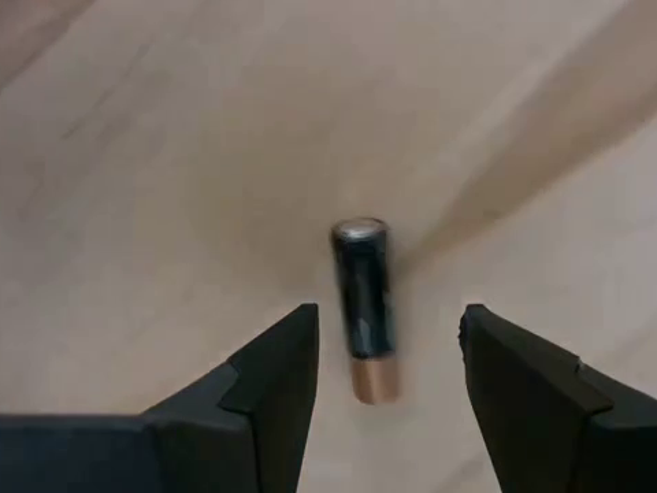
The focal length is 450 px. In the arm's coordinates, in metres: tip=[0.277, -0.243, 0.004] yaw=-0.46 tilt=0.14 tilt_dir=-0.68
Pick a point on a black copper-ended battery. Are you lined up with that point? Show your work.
Black copper-ended battery: at (363, 308)
Where the gripper would land: (385, 302)
Error right in the picture ≈ -0.006 m
Error up in the picture ≈ -0.002 m
Picture right, in the arm's axes = (cos(yaw), sin(yaw)) = (cos(-0.46), sin(-0.46)) = (0.896, -0.444)
Picture up, in the arm's axes = (-sin(yaw), cos(yaw)) = (0.444, 0.896)
Move = error right × picture right + error up × picture up = -0.006 × (0.896, -0.444) + (-0.002) × (0.444, 0.896) = (-0.006, 0.001) m
Target = tip + move = (0.277, -0.243) + (-0.006, 0.001) = (0.271, -0.242) m
Length of the move = √((-0.006)² + 0.001²) = 0.006 m
Lined up (within 0.02 m)? 0.006 < 0.02, so yes
